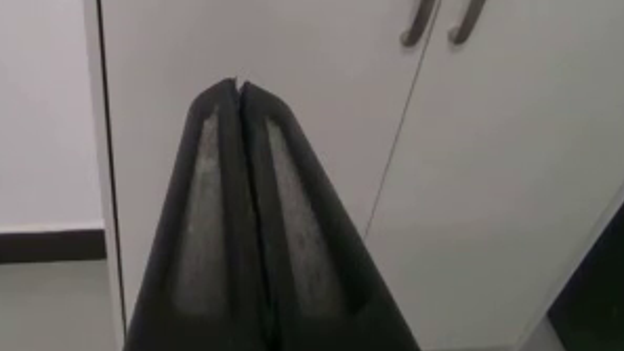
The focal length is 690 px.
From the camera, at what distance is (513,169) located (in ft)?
2.21

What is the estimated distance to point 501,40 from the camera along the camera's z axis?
21.82 inches

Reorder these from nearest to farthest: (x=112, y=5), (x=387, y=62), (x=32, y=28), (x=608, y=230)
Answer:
(x=112, y=5), (x=387, y=62), (x=32, y=28), (x=608, y=230)

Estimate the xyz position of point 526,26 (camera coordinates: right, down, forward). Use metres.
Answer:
(0.156, -0.112, 0.549)

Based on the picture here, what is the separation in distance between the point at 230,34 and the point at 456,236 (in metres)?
0.36

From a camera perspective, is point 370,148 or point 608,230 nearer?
point 370,148

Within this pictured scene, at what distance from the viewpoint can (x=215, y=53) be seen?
0.49m

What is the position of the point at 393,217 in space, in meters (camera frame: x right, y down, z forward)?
(0.075, 0.040, 0.697)

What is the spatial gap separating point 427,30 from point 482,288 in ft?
1.30

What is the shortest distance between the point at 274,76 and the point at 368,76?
0.08m

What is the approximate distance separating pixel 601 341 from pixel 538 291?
8.71 inches

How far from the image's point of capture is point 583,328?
3.440 feet

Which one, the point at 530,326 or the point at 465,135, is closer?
the point at 465,135

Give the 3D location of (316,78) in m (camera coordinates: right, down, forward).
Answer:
(0.002, -0.074, 0.537)

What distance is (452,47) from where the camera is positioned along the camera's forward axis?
54.8cm

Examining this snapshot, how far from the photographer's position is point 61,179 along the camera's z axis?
3.075 feet

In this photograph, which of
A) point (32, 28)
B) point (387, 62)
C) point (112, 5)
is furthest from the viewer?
point (32, 28)

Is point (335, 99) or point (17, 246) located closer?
point (335, 99)

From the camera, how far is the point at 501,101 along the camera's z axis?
0.60m

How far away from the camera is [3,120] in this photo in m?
0.83

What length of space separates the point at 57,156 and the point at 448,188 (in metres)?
0.52

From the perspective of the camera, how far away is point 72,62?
789mm

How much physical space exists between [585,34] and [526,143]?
0.12 meters
